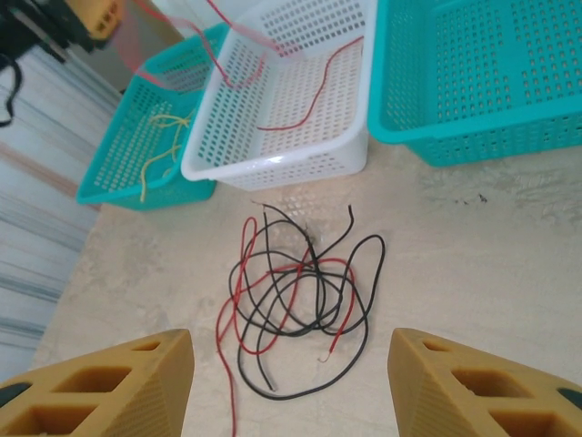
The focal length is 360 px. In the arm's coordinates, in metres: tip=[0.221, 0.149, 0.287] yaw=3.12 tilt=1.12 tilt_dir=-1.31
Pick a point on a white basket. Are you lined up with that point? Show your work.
White basket: pixel (324, 149)
Where the gripper would land if it went straight down: (462, 415)
Gap right in the picture ≈ -0.060 m
Gap up in the picture ≈ 0.235 m
Picture right, in the arm's axes = (cos(yaw), sin(yaw)) = (cos(3.12), sin(3.12)) = (-1.000, 0.022)
Picture up, in the arm's axes = (-sin(yaw), cos(yaw)) = (-0.022, -1.000)
Move = gap right · picture right + gap up · picture up = -0.060 · (-1.000, 0.022) + 0.235 · (-0.022, -1.000) = (0.055, -0.236) m
Target = tip + move = (0.221, 0.149) + (0.055, -0.236) = (0.276, -0.087) m
Length of the move = √(0.055² + (-0.236)²) = 0.242 m
Lined up (within 0.02 m)? 0.242 ≥ 0.02, so no
